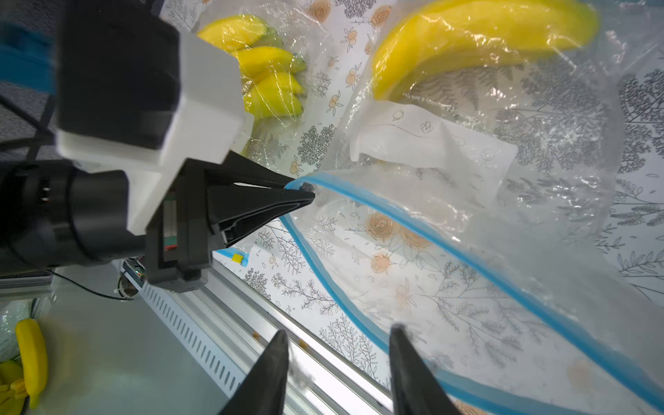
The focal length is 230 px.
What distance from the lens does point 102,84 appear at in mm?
68

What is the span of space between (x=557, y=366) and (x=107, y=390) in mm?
639

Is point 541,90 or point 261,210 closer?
point 261,210

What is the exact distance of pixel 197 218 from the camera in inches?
5.01

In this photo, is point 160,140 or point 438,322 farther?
point 438,322

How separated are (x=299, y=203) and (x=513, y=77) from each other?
0.23m

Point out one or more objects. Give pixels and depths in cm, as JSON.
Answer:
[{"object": "zip-top bag", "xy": [538, 201], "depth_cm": 20.5}]

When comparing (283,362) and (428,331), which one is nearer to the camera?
(283,362)

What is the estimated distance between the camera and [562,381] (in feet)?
0.59

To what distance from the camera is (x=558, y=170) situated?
0.20 metres

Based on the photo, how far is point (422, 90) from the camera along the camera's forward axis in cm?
25.3

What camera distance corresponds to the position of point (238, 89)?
9.0 cm

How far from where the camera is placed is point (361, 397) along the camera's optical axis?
0.24 meters

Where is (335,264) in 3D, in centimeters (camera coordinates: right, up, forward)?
(0.1, -6.0, 27.1)

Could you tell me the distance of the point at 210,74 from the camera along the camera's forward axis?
83 millimetres

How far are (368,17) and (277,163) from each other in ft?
0.71

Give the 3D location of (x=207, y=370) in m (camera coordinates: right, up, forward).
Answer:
(-0.178, -0.210, 0.323)

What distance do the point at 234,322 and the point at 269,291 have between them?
7.1 cm
